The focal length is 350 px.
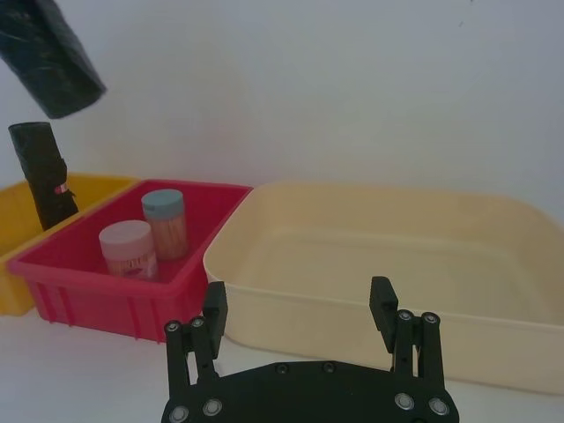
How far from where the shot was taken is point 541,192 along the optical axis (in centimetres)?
48.0

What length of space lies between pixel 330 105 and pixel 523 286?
32.8 cm

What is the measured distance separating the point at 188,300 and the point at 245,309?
5.6 centimetres

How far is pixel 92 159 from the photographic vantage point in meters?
0.601

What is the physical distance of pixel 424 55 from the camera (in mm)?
433

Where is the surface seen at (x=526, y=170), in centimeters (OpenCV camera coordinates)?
(33.3, -5.6, 47.1)

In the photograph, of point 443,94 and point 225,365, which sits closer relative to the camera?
point 225,365

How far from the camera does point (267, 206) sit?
483mm

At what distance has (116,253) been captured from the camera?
1.081 ft

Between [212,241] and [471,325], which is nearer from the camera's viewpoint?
[471,325]

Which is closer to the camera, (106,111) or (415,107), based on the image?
(415,107)

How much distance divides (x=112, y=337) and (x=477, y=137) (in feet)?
1.637

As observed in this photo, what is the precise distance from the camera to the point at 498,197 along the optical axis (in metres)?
0.440

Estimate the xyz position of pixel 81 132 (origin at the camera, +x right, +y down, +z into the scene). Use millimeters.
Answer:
(-343, -134, 583)

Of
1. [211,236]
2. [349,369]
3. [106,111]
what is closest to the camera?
[349,369]

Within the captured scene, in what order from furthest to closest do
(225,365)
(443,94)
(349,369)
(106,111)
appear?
(106,111) → (443,94) → (225,365) → (349,369)

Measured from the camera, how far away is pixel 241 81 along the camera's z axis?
49.5 centimetres

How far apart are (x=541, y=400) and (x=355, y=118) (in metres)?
0.367

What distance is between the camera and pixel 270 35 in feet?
1.510

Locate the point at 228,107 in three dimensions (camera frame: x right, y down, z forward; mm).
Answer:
(-82, -156, 515)

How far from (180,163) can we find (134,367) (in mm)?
344

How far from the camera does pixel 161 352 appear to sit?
317 millimetres

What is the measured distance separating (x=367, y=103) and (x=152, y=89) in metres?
0.322
